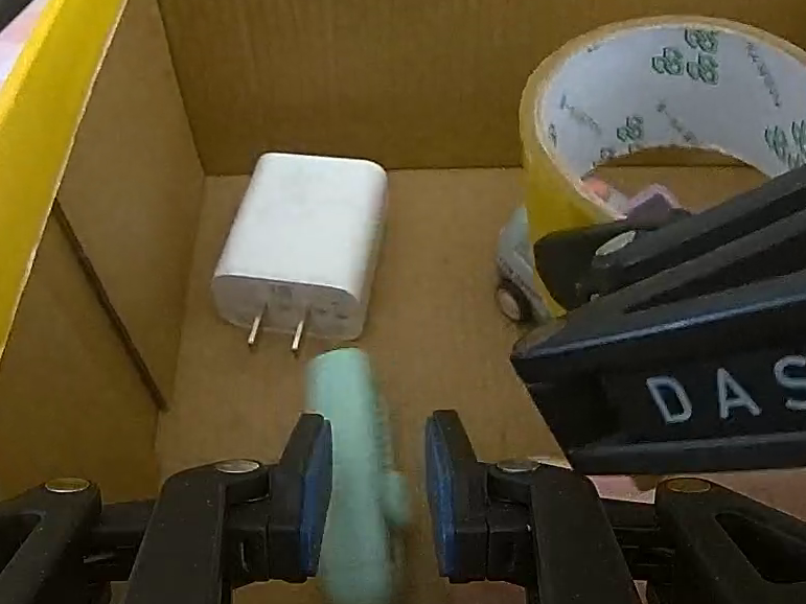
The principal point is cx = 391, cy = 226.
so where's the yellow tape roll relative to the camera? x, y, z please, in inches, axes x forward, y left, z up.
[7.6, -3.5, 1.7]

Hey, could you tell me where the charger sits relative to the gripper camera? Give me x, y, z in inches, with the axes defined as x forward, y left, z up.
[8.6, 1.0, -0.2]

